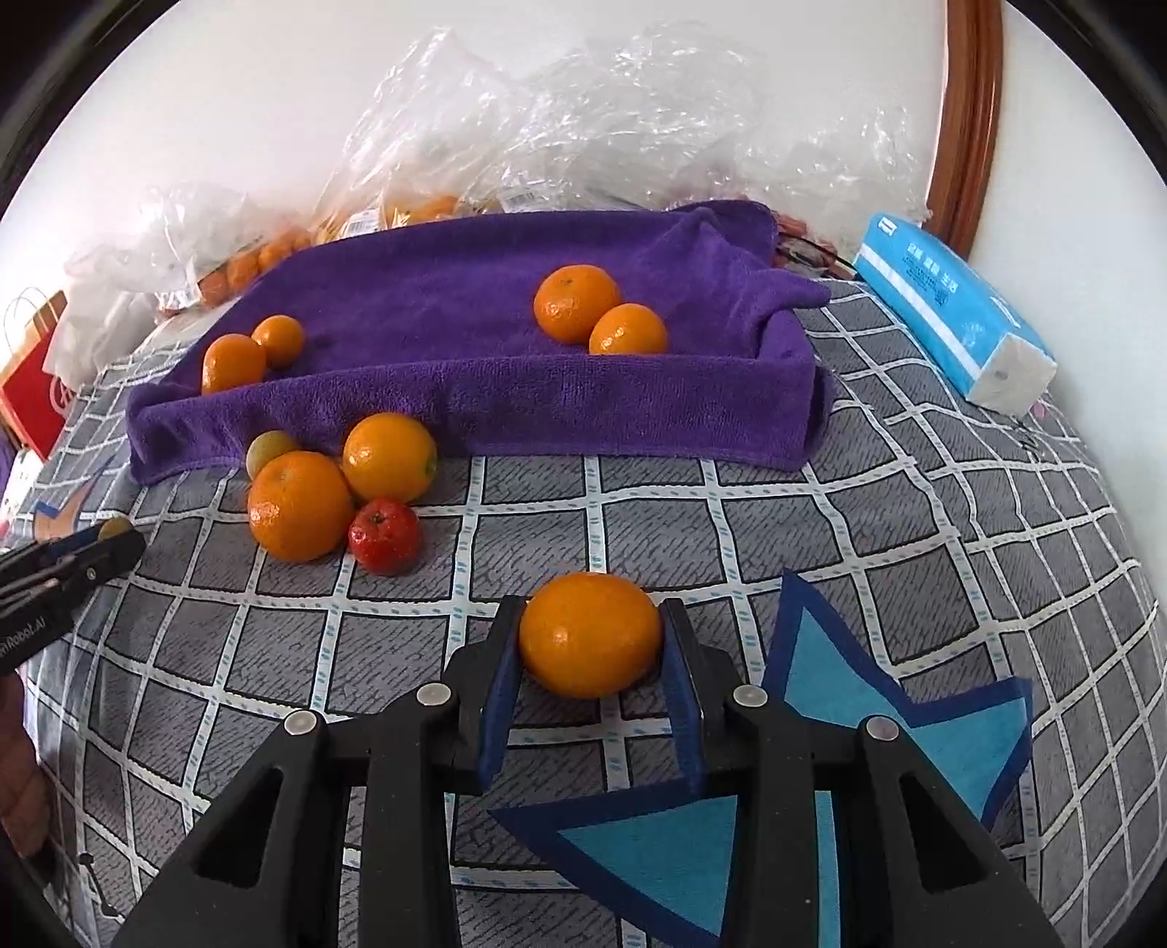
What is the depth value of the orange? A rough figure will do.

4 inches

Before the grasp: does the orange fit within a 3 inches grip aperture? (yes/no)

yes

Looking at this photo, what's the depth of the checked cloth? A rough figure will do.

6 inches

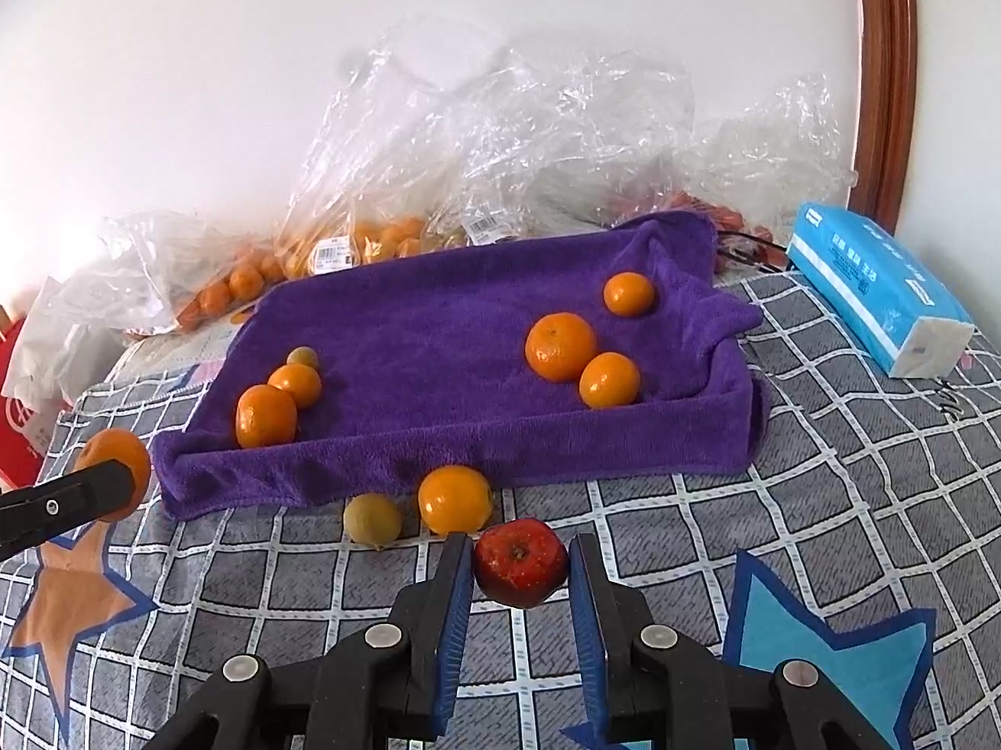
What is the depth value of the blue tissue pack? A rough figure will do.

9 inches

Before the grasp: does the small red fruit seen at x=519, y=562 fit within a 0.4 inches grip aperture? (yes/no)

no

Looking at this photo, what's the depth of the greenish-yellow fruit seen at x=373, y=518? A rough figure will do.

8 inches

